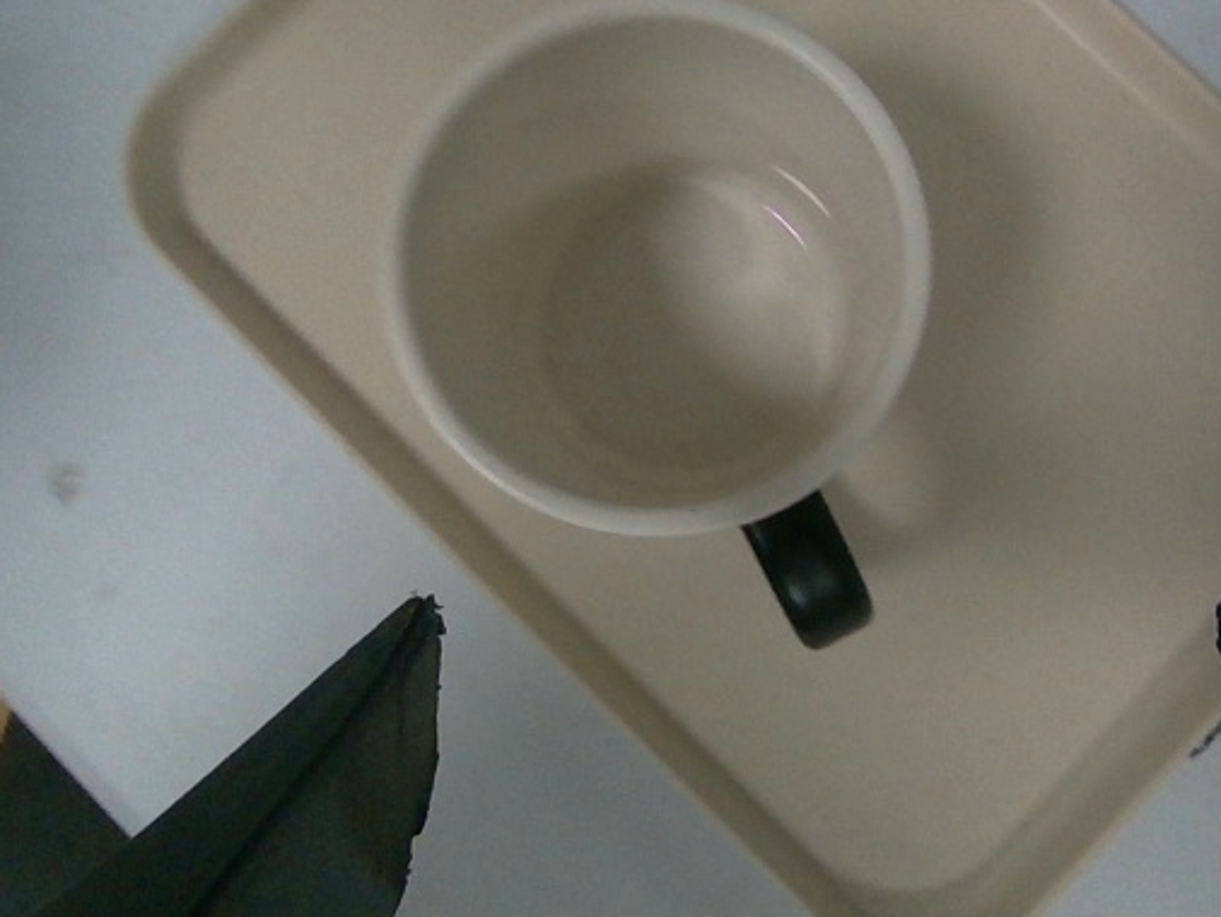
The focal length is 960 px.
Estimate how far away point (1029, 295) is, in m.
0.246
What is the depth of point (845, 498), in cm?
24.3
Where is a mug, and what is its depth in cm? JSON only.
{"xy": [657, 269], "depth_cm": 25.0}
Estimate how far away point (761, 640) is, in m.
0.241
